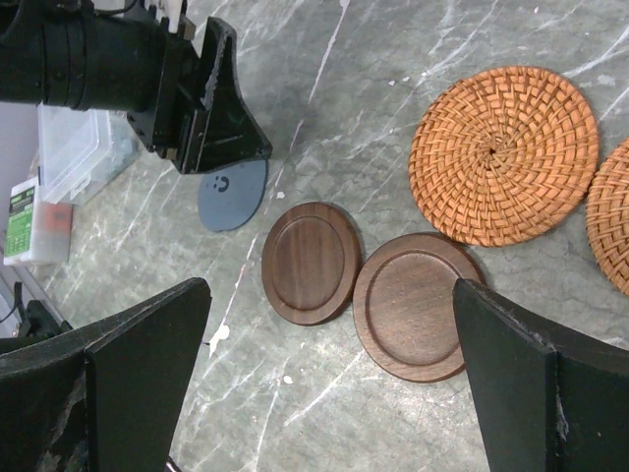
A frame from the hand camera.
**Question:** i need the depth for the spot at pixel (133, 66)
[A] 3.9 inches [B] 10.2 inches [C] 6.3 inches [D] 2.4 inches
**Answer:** [B] 10.2 inches

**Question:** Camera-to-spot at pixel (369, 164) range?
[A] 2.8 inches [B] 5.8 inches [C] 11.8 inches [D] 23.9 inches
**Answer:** [C] 11.8 inches

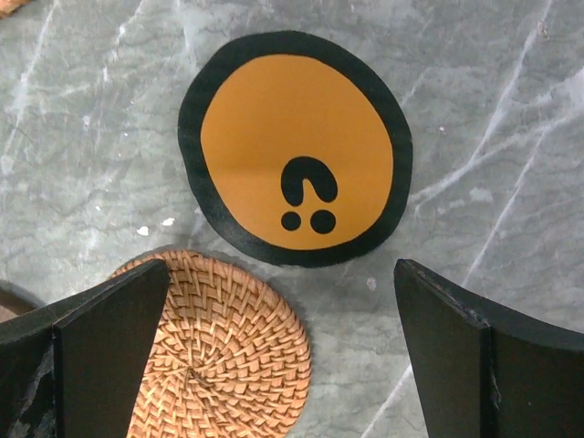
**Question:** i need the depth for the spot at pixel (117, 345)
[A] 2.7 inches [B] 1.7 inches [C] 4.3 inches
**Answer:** [C] 4.3 inches

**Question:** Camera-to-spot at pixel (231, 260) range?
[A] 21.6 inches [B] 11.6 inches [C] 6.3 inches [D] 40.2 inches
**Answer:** [C] 6.3 inches

